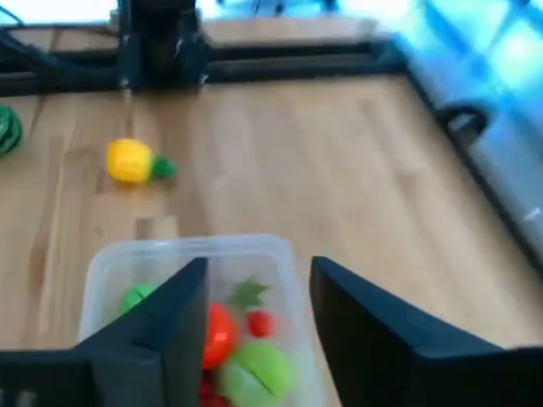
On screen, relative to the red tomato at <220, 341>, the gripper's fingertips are higher.
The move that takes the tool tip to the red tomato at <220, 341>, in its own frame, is 1 inch left, 6 inches down and 6 inches forward.
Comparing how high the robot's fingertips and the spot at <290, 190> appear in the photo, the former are lower.
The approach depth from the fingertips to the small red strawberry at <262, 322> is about 7 inches.
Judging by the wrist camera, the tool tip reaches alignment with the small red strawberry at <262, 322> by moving down.
